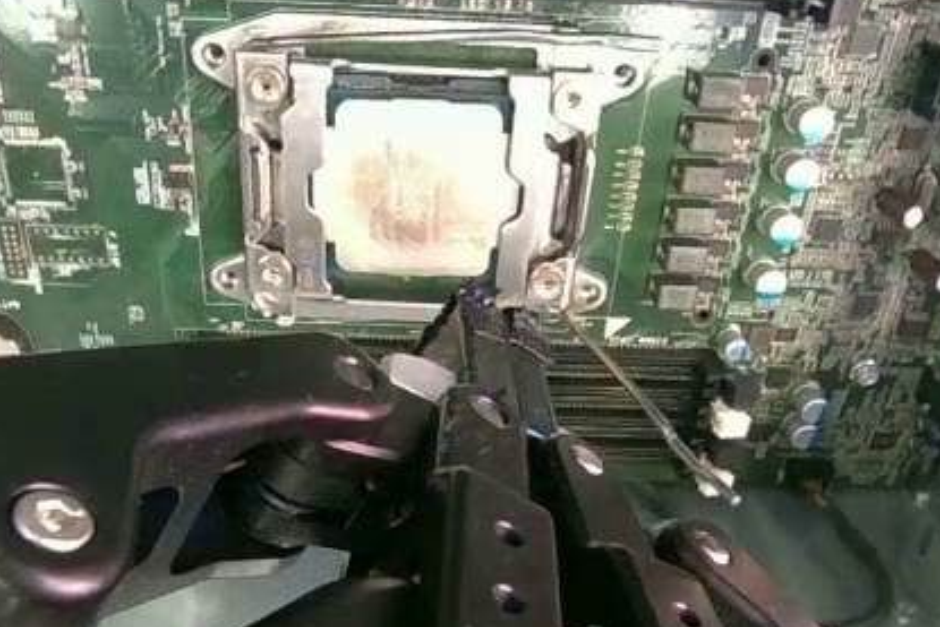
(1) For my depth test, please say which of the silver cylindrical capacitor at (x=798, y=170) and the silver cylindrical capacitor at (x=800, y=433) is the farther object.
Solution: the silver cylindrical capacitor at (x=800, y=433)
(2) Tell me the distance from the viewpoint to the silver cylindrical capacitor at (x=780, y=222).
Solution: 21.8 cm
